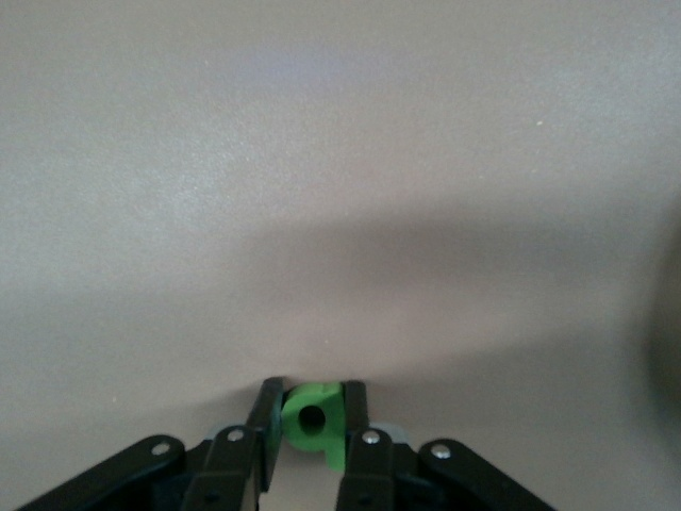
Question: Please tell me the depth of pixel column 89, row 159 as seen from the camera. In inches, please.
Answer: 5.9

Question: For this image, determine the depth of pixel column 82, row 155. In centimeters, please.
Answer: 15.0

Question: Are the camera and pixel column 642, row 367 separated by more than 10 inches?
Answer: No

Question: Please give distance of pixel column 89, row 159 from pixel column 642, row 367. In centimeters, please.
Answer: 22.0

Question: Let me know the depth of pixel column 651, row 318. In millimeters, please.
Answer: 151

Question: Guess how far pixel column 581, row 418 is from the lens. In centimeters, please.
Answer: 15.6

